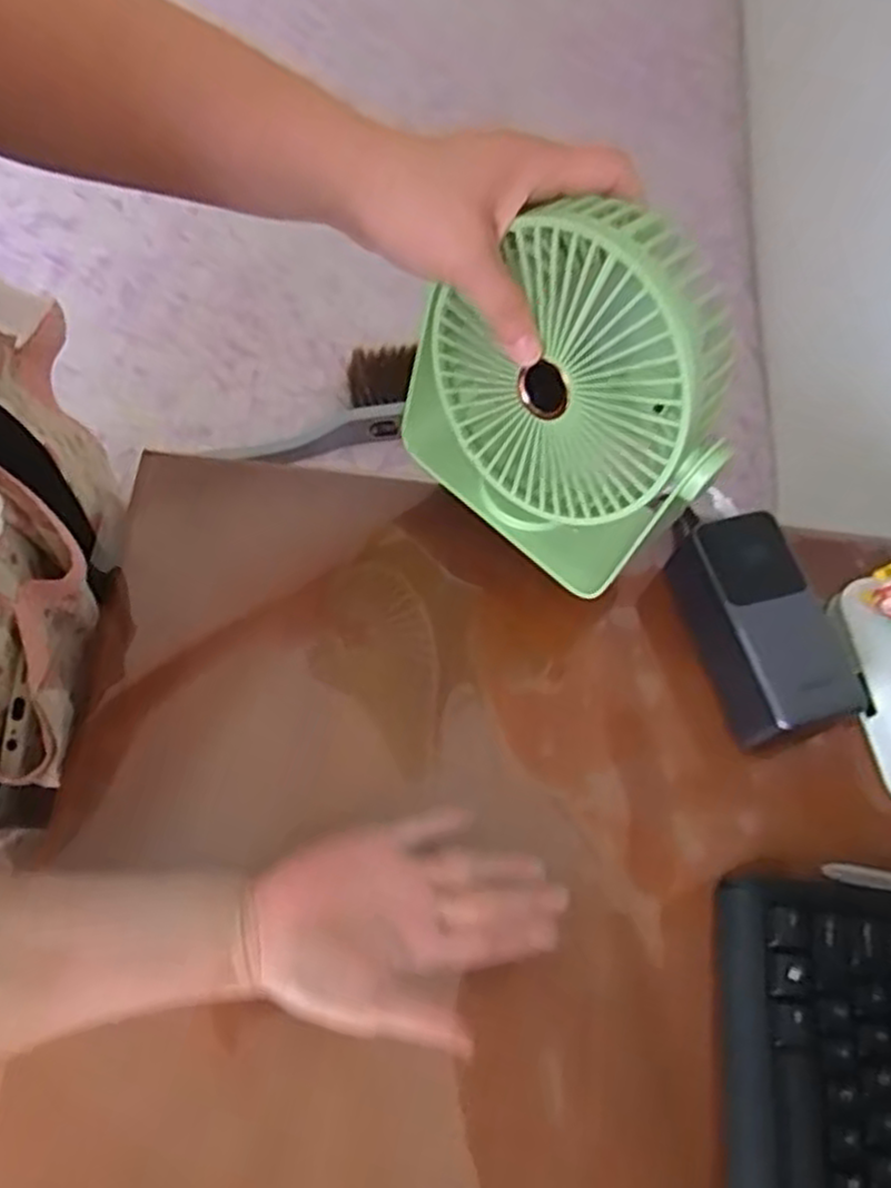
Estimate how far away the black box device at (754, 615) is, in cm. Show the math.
Opposite edges: (716, 520), (811, 733)
Real size ≈ 13.5 cm
Size in the image = √((811 − 716)² + (733 − 520)²) = 233 px
Focal length ≈ 800 px
Distance = focal length × real size / size in the image = 800 × 13.5 / 233 = 46.4 cm
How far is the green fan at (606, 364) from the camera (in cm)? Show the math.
Opposite edges: (679, 234), (438, 484)
Real size ≈ 17.5 cm
Size in the image = √((679 − 438)² + (484 − 234)²) = 347 px
Distance = focal length × real size / size in the image = 800 × 17.5 / 347 = 40.3 cm
